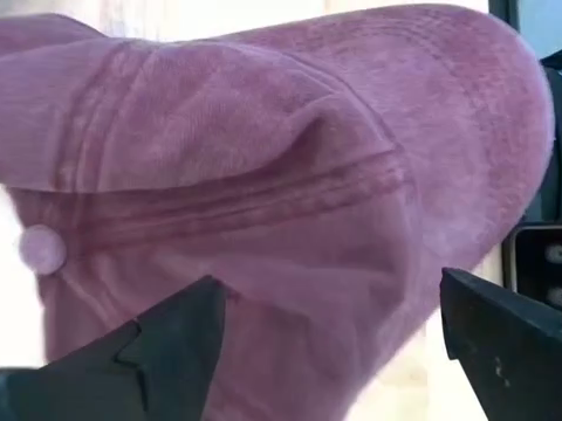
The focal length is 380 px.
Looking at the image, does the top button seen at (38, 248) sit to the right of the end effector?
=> No.
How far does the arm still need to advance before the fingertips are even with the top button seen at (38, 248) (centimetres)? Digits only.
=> 1.3
